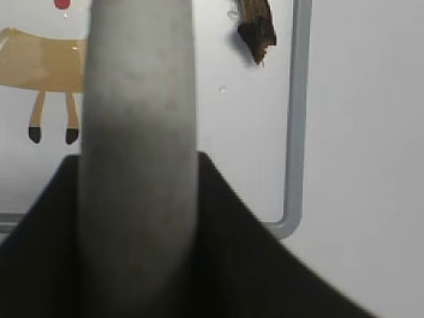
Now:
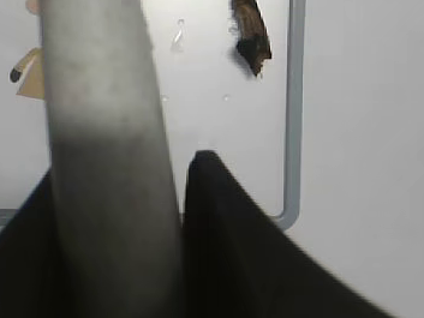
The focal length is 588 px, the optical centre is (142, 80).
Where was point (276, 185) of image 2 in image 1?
[276, 189]
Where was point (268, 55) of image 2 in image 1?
[273, 41]
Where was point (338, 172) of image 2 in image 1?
[344, 174]
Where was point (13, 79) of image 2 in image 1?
out of view
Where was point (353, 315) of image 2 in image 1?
on the gripper
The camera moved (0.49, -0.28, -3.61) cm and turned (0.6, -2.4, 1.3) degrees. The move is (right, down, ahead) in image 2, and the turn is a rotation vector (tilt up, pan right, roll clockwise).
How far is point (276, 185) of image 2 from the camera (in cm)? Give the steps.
Match in image 1: (276, 189)
Lens distortion: small
Without the rotation = (276, 189) rotated by (-0.6, 2.4, -1.3) degrees = (305, 193)
Shift in x = 305 - 276 = 29 px
Pixels from centre = 305 - 142 = 163 px
Depth = (focal length × move right - pixels from centre × move ahead) / shift = (588 × 0.49 - 163 × (-3.61)) / 29 = (288.12 - (-588.43)) / 29 = 876.55 / 29 = 30.2 cm
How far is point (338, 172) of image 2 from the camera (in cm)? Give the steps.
Match in image 1: (344, 174)
Lens distortion: small
Without the rotation = (344, 174) rotated by (-0.6, 2.4, -1.3) degrees = (375, 177)
Shift in x = 375 - 338 = 37 px
Pixels from centre = 375 - 142 = 233 px
Depth = (focal length × move right - pixels from centre × move ahead) / shift = (588 × 0.49 - 233 × (-3.61)) / 37 = (288.12 - (-841.13)) / 37 = 1129.25 / 37 = 30.5 cm
